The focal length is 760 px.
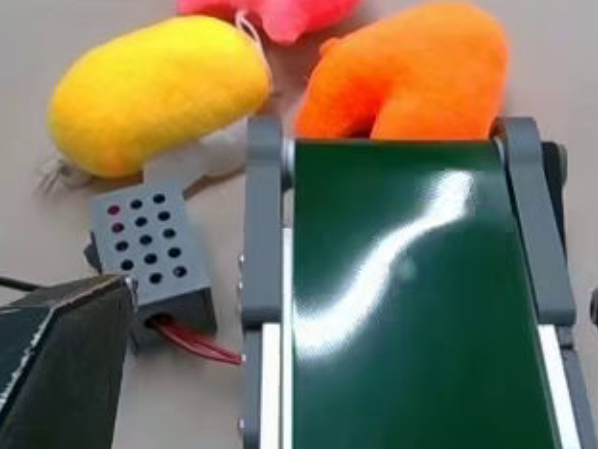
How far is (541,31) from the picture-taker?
0.44 meters

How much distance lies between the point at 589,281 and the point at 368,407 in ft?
0.50

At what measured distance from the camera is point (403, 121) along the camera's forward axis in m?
0.35

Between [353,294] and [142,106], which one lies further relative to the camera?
[142,106]

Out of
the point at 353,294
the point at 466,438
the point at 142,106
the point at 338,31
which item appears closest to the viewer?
the point at 466,438

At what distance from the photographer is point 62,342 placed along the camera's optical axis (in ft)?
0.24

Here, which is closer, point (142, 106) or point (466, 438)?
point (466, 438)

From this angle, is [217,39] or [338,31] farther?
[338,31]

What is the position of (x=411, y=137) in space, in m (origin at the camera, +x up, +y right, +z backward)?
(0.040, 0.052, -0.350)

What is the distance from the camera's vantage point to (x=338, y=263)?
0.883 feet

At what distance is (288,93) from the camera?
1.323ft

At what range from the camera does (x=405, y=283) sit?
10.42 inches

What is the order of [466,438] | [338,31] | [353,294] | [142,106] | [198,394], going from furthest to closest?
[338,31]
[142,106]
[198,394]
[353,294]
[466,438]

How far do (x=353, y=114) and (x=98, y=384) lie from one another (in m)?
0.30

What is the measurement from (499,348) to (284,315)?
73 millimetres

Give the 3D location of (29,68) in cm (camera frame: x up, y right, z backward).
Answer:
(8.5, -14.7, -42.0)

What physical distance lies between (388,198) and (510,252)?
50 millimetres

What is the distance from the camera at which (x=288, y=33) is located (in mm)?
388

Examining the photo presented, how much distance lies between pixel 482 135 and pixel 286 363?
6.93 inches

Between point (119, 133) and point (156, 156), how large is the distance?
20 millimetres

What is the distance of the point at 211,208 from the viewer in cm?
36.4

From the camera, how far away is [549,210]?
0.926 feet

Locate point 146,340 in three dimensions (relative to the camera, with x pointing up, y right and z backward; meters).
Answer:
(-0.048, -0.063, -0.314)
